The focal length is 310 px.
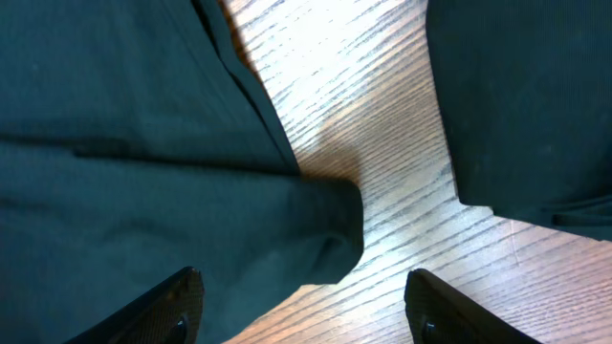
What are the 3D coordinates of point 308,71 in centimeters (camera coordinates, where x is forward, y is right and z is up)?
(18.7, 0.3, 6.0)

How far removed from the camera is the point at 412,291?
9.0 cm

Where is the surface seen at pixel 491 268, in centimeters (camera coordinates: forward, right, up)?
(20.7, 12.6, -6.5)

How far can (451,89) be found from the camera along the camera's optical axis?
0.17 m

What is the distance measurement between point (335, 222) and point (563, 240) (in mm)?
143

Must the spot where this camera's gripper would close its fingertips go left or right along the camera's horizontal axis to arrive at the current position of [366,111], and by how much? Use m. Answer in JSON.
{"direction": "right", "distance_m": 0.039}

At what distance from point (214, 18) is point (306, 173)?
111 millimetres

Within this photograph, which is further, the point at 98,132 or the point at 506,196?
the point at 98,132

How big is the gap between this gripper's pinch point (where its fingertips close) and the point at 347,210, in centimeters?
11.4

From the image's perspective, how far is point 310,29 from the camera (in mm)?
179

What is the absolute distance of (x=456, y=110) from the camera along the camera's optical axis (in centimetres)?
17.4

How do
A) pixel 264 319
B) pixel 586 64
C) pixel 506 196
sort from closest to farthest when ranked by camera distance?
pixel 586 64 → pixel 506 196 → pixel 264 319

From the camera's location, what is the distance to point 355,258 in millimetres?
215

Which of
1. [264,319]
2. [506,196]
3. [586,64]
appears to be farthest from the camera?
[264,319]

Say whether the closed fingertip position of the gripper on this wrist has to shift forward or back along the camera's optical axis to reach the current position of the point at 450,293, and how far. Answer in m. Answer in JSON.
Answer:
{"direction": "back", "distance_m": 0.021}

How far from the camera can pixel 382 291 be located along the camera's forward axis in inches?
9.00

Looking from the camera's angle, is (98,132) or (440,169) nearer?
(440,169)

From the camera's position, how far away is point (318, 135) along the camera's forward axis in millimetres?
199

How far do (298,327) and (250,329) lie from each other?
44 millimetres

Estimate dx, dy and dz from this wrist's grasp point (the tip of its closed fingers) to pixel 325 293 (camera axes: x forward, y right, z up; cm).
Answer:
(14.4, 1.7, -6.0)

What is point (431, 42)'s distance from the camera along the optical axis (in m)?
0.17

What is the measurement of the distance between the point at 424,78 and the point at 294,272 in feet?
0.50

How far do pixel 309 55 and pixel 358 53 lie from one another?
29 mm

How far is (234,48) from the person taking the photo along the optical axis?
190 mm

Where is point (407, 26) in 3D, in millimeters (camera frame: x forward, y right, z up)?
(169, 57, 79)

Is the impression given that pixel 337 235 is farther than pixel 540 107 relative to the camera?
Yes

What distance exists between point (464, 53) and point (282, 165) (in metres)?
0.12
